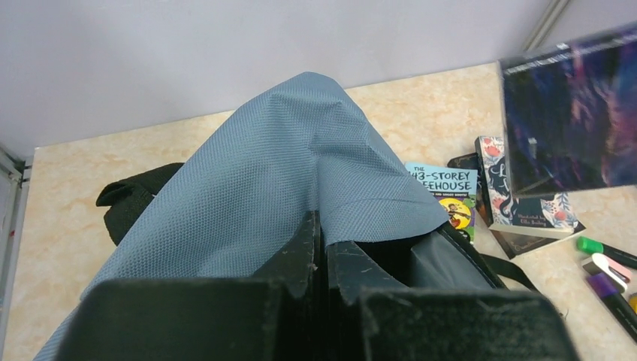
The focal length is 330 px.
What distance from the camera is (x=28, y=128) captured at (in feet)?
1.86

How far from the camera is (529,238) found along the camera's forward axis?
21.42 inches

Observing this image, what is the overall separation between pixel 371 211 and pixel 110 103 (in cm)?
63.4

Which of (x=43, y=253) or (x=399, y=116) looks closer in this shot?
(x=43, y=253)

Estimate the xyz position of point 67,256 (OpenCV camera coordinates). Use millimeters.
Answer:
(-394, 117, 492)

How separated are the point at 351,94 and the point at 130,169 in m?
0.48

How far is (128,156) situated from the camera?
1.994 feet

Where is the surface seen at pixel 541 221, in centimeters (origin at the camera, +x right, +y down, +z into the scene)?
(36.1, 6.8, 53.3)

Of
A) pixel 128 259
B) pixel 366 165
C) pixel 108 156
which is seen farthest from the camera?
pixel 108 156

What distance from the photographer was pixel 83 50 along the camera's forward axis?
0.50 meters

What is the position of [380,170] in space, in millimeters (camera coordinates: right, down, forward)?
(25, -5, 143)

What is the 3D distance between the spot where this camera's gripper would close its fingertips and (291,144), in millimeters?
39

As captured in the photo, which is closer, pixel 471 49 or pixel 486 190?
pixel 486 190

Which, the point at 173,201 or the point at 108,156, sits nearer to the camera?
the point at 173,201

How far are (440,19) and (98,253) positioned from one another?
0.78 m

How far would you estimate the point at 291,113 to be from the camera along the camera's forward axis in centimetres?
15.5

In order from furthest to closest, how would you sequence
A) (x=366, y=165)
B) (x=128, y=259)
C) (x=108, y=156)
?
(x=108, y=156), (x=366, y=165), (x=128, y=259)

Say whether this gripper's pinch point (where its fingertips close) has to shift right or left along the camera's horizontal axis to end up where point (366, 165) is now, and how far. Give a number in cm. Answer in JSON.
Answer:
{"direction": "right", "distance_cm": 1.9}

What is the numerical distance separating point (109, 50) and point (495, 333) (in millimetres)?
644

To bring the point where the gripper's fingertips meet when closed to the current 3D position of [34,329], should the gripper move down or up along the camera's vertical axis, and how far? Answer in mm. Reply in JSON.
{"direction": "down", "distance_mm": 181}

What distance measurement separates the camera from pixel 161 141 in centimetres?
63.3

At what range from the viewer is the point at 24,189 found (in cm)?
57.1

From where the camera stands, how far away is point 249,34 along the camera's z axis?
57.7 centimetres

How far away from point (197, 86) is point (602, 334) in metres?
0.80

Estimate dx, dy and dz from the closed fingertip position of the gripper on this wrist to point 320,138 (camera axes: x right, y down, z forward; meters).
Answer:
(-0.002, -0.040, 0.006)

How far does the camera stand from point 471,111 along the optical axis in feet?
2.47

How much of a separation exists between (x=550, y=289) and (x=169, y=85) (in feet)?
2.46
